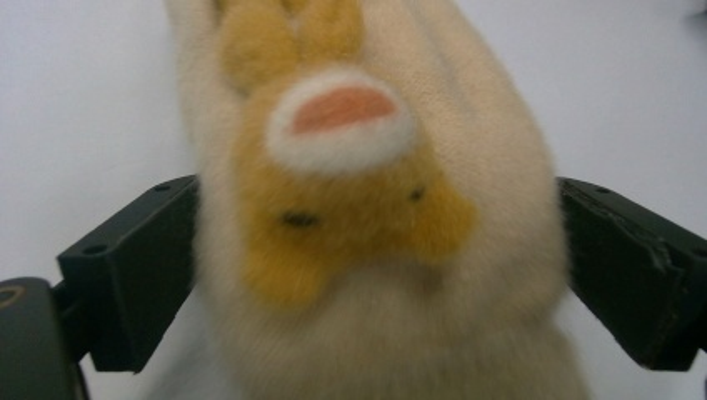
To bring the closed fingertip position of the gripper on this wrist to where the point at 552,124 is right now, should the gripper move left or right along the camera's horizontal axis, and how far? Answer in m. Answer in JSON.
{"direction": "right", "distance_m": 0.064}

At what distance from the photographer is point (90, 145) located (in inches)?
4.61

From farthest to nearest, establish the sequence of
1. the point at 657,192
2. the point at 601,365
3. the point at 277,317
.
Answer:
the point at 657,192 → the point at 601,365 → the point at 277,317

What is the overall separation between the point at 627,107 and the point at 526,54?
0.044 metres

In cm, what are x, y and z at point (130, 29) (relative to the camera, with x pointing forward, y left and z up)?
(13.1, 8.1, 6.2)

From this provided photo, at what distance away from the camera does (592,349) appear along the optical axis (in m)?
0.104

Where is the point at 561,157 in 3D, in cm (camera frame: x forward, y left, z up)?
(13.1, -7.6, 1.5)

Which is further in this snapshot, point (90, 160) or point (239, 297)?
point (90, 160)

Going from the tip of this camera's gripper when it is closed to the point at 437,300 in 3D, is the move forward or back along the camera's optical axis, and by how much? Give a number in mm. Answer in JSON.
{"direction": "back", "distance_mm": 28}

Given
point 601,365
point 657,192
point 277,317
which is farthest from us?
point 657,192

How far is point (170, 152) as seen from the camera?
4.67 inches

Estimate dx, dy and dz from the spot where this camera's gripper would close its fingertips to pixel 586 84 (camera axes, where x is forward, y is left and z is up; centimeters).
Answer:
(2.8, -8.1, 5.2)

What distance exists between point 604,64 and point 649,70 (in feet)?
0.064

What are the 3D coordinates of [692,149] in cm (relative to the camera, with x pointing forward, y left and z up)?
(13.7, -13.0, 1.9)

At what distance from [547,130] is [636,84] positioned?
0.154 ft

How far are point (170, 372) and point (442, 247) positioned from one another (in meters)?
0.075

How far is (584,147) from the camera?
0.132 meters

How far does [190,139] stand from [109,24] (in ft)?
0.208

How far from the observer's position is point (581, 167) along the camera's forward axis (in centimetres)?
12.9

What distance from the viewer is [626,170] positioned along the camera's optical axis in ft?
0.430

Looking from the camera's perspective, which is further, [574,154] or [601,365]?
[574,154]

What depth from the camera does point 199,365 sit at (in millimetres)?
91

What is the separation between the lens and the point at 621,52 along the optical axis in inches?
5.78

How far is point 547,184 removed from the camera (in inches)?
3.84

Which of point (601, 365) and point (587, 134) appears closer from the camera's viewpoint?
point (601, 365)

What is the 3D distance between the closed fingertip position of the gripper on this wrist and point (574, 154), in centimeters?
7.6

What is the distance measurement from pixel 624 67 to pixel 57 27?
21.7 cm
